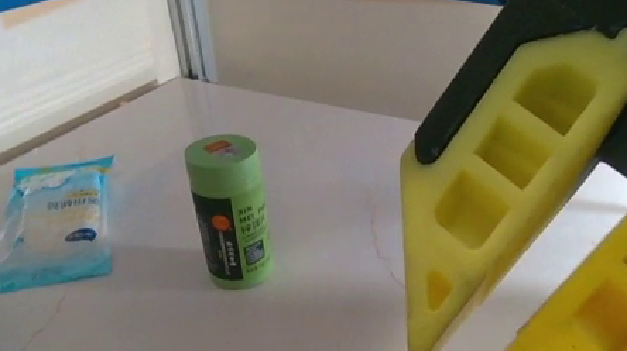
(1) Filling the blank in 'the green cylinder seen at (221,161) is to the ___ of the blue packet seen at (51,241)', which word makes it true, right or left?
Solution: right
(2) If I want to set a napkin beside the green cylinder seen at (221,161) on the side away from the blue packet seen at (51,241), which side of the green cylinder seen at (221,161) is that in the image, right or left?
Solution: right
